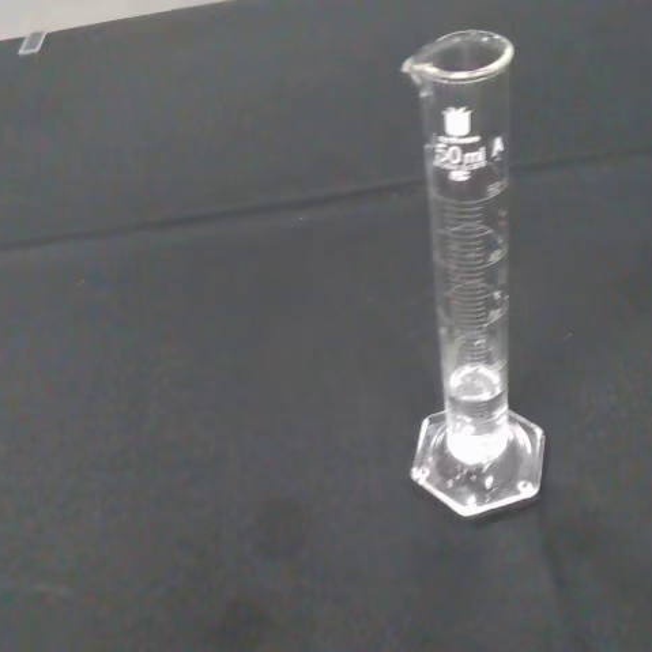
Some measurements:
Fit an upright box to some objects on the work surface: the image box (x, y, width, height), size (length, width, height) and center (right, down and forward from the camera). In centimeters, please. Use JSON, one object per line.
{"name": "glass graduated cylinder", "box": [430, 184, 78, 277], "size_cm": [2.6, 1.0, 14.9], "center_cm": [5.8, 1.3, 32.4]}

